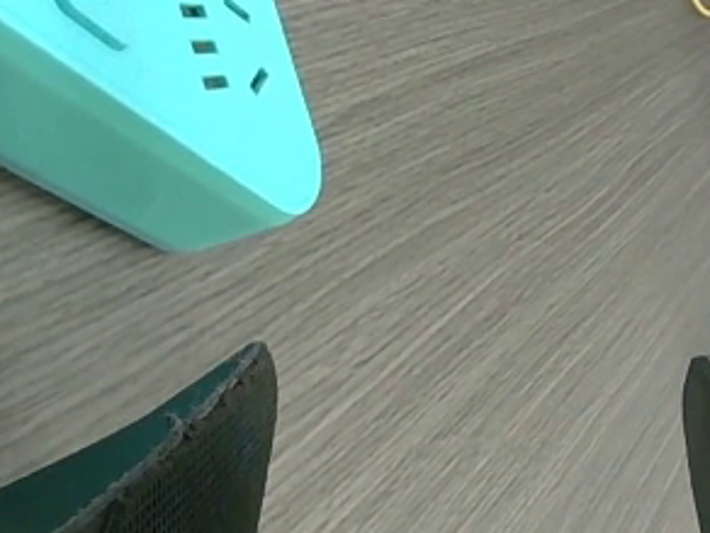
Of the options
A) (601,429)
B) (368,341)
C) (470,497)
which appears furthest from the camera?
(601,429)

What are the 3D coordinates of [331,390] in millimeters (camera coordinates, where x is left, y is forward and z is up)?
(5, 232, -29)

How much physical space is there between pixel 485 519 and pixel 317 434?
0.07m

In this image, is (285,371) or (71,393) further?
(285,371)

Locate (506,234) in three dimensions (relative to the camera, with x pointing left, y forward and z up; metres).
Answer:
(-0.049, 0.304, 0.010)

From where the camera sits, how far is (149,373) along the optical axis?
194 mm

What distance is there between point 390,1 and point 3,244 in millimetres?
142

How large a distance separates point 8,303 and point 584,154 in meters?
0.24

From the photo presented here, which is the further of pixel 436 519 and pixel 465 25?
pixel 465 25

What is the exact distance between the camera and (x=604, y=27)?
39.1 centimetres

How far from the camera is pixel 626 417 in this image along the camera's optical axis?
1.143ft

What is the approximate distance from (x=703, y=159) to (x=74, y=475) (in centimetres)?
42.2

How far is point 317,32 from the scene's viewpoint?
0.816ft

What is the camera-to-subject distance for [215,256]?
0.21 meters

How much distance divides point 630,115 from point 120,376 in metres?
0.28

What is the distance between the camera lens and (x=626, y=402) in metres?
0.35

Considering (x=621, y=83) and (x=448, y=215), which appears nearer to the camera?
(x=448, y=215)

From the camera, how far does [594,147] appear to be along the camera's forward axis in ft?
1.19

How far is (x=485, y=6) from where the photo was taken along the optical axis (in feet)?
1.03

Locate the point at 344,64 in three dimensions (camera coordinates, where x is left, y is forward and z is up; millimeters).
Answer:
(2, 254, 53)

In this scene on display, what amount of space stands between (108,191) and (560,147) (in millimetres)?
208

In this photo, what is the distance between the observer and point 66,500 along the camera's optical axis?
0.09 metres

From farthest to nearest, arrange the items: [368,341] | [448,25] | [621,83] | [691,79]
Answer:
[691,79]
[621,83]
[448,25]
[368,341]
